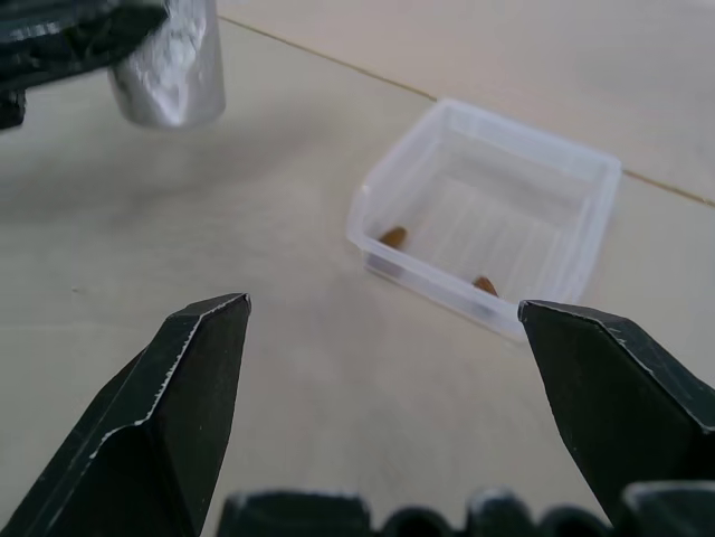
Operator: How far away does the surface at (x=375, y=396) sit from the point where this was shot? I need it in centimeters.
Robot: I'd estimate 18.4 cm.
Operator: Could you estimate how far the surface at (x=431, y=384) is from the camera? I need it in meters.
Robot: 0.189 m.
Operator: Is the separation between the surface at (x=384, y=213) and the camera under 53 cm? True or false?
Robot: true
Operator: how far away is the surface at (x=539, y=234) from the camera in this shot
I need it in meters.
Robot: The depth is 0.255 m.
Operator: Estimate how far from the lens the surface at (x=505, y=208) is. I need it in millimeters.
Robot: Depth: 267 mm.
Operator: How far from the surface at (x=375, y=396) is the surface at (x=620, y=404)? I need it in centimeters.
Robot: Around 12.4 cm, point to point.
